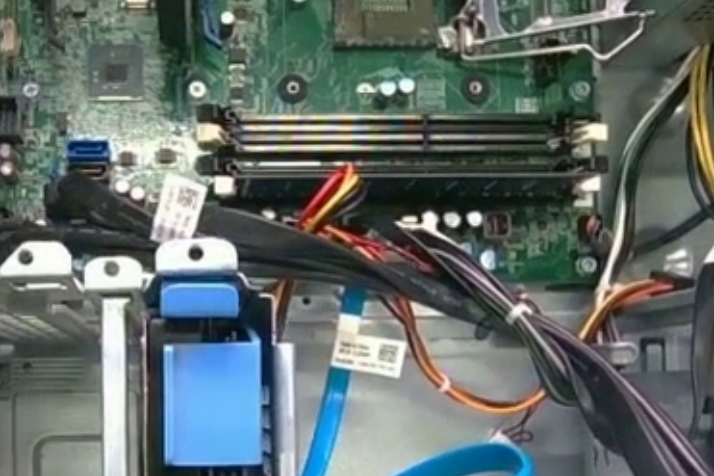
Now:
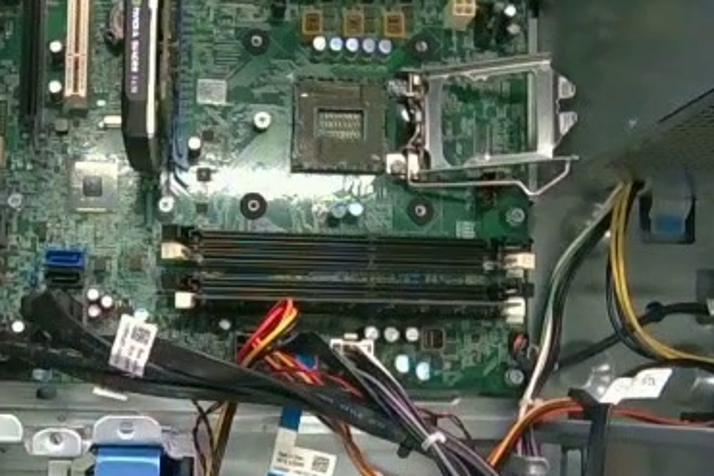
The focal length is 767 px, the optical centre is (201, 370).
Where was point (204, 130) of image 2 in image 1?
[236, 7]
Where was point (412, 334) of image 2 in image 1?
[475, 218]
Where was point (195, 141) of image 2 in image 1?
[228, 16]
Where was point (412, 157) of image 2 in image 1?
[465, 28]
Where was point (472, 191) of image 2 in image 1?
[531, 64]
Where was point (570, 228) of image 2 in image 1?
[637, 107]
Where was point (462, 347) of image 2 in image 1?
[528, 235]
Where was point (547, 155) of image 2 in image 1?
[618, 12]
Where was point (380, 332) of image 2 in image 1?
[439, 217]
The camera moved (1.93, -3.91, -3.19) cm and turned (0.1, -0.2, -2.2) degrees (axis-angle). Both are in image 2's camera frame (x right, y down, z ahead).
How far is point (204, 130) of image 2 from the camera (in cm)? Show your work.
Same point in image 1: (236, 7)
Lens distortion: small
With the camera's turn undone = (236, 7) rotated by (-0.1, 0.2, 2.2) degrees = (253, 10)
Parallax in y = 10 − 130 = -120 px
Pixels from centre = 10 − 370 = -360 px
Depth = (focal length × move down − pixels from centre × move ahead) ÷ parallax = (767 × (-3.91) − (-360) × (-3.19)) ÷ (-120) = (-2998.97 − 1148.4) ÷ (-120) = -4147.37 ÷ (-120) = 34.6 cm
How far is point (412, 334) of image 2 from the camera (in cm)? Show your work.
Same point in image 1: (475, 218)
Lens distortion: small
With the camera's turn undone = (475, 218) rotated by (-0.1, 0.2, 2.2) degrees = (484, 230)
Parallax in y = 230 − 334 = -104 px
Pixels from centre = 230 − 370 = -140 px
Depth = (focal length × move down − pixels from centre × move ahead) ÷ parallax = (767 × (-3.91) − (-140) × (-3.19)) ÷ (-104) = (-2998.97 − 446.6) ÷ (-104) = -3445.57 ÷ (-104) = 33.1 cm
